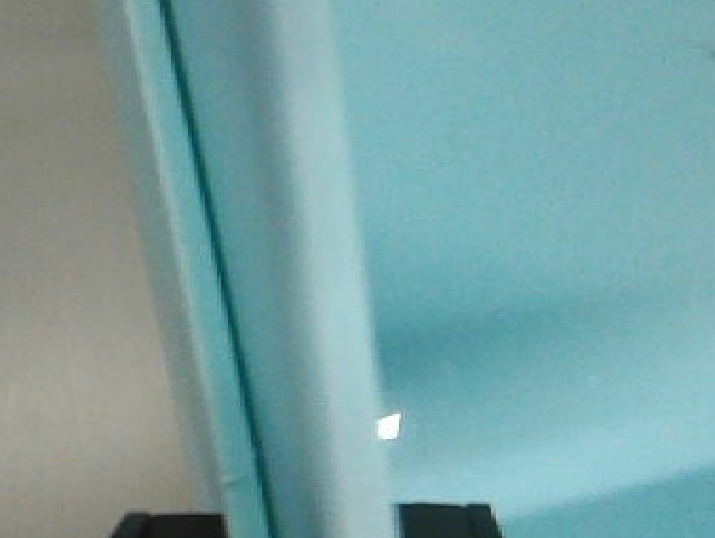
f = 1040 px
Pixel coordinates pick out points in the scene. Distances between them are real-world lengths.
What's the length of the vector from the spot at pixel [283, 281] to the spot at pixel [174, 108]?
approx. 27 millimetres
How far is the spot at pixel [581, 77] from me, looking through this camera?
approx. 198 millimetres
Depth to the spot at pixel [433, 64], please.
approx. 195 millimetres
Distance between the spot at pixel [304, 199] and the spot at pixel [433, 64] please
approx. 131 millimetres
